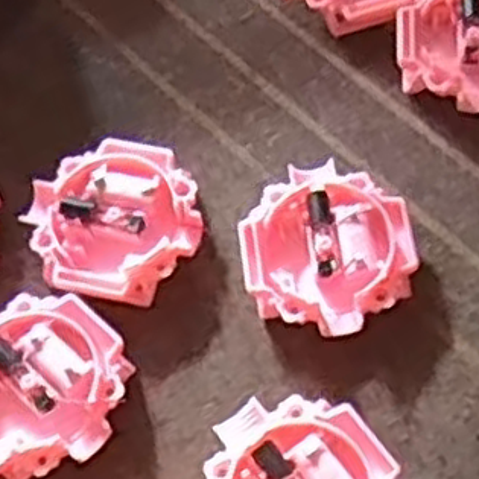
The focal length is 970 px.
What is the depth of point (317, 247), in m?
0.296
